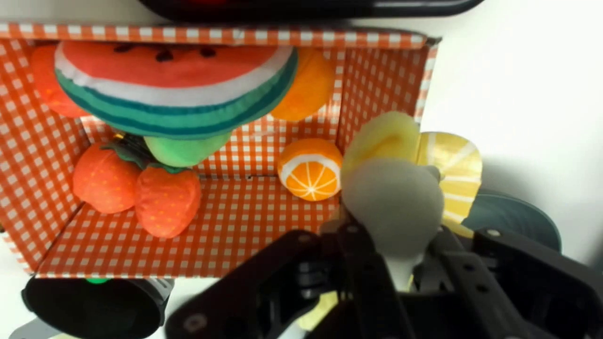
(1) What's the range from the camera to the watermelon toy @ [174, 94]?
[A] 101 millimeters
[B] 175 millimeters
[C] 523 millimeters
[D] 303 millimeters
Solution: [B] 175 millimeters
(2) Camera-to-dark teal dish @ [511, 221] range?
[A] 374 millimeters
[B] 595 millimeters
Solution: [A] 374 millimeters
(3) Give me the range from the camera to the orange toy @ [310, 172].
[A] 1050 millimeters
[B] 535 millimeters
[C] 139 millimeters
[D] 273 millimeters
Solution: [D] 273 millimeters
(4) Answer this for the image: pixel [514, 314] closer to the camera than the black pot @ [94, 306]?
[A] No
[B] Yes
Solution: [B] Yes
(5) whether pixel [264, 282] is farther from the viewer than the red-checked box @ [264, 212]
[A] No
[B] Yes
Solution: [A] No
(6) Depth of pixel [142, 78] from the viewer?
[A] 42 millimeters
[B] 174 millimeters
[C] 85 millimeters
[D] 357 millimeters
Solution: [B] 174 millimeters
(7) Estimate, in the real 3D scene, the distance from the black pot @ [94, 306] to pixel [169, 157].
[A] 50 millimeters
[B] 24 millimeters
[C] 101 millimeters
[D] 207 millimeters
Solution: [D] 207 millimeters
